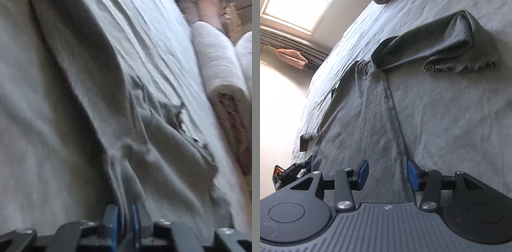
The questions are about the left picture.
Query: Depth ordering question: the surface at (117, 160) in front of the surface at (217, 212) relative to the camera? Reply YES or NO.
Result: YES
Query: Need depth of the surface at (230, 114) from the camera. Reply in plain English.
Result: Roughly 87.0 centimeters from the viewpoint.
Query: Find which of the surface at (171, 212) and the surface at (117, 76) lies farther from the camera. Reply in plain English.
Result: The surface at (171, 212) is the more distant one.
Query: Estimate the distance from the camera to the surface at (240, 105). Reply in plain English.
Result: 84.9 centimeters, roughly.
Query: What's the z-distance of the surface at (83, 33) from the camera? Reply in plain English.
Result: It's about 19.9 centimeters away.
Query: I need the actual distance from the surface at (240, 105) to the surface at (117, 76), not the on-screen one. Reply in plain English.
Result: Around 74.0 centimeters.
